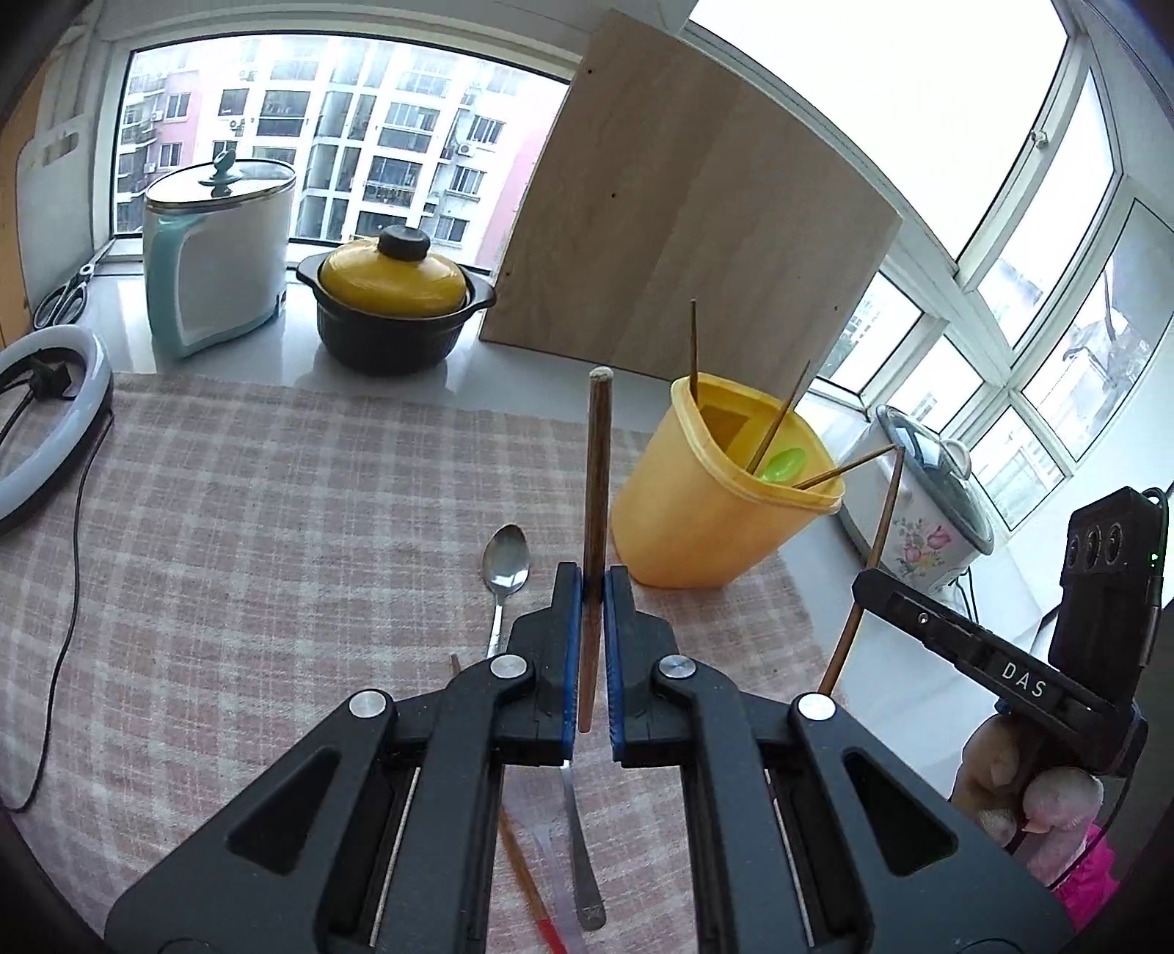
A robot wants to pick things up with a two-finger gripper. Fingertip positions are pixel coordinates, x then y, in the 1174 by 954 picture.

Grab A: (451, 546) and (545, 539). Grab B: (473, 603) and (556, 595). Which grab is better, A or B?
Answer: A

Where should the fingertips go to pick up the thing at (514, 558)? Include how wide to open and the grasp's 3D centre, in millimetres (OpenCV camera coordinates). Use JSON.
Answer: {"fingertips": [[466, 550], [530, 545]], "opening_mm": 50, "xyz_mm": [-65, 61, 319]}

